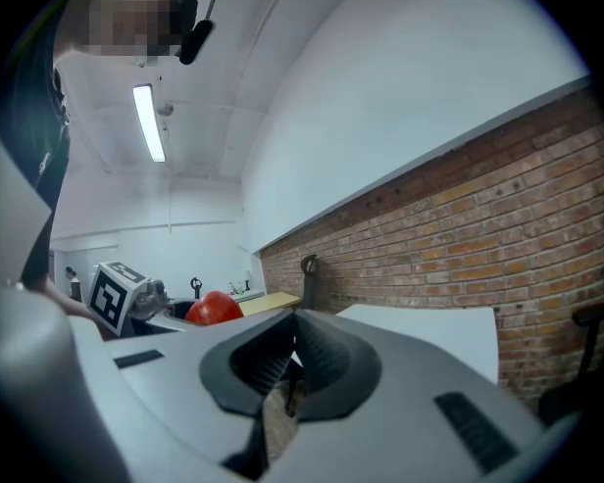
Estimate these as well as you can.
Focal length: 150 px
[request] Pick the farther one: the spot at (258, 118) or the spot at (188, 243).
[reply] The spot at (188, 243).
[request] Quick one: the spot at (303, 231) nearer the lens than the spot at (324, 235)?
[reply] No.
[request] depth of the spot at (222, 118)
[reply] 1.45 m.
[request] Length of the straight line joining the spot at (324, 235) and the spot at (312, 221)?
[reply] 0.18 m.
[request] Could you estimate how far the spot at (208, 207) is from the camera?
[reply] 2.36 m.
